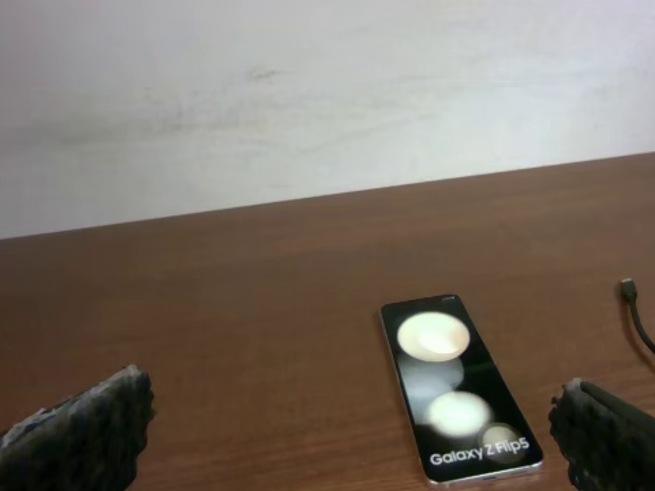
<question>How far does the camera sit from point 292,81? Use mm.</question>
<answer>554 mm</answer>
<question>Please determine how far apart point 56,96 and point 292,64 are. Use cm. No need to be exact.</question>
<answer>29 cm</answer>
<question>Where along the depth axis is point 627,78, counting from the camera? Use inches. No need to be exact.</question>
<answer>22 in</answer>
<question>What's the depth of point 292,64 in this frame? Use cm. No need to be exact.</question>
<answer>54 cm</answer>
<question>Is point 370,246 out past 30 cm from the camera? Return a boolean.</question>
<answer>True</answer>
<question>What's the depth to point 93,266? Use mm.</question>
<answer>541 mm</answer>
